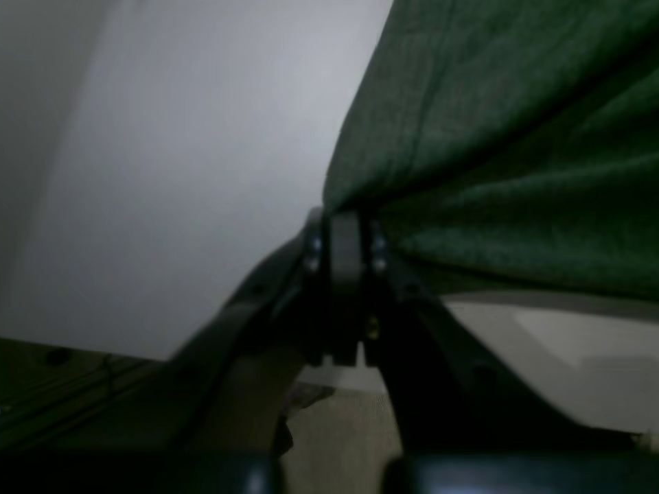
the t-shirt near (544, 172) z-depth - 147 mm
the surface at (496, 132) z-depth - 145 mm
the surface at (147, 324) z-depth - 277 mm
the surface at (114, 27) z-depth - 273 mm
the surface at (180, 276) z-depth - 261 mm
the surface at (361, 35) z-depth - 201 mm
